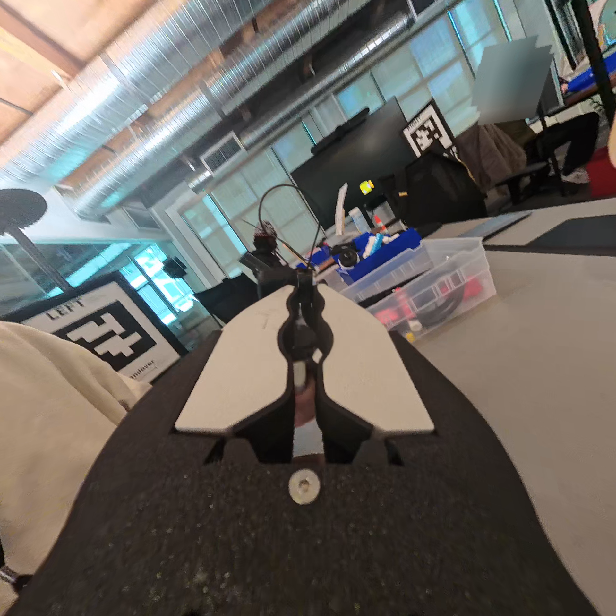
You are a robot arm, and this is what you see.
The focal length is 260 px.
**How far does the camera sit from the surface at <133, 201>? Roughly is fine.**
445 cm

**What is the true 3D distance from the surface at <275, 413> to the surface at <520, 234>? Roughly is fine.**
73 cm

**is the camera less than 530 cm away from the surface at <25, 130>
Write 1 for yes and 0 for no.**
1

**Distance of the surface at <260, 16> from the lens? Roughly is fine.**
287 cm

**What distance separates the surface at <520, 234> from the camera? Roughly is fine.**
58 cm

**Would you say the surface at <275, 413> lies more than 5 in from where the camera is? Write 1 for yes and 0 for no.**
0

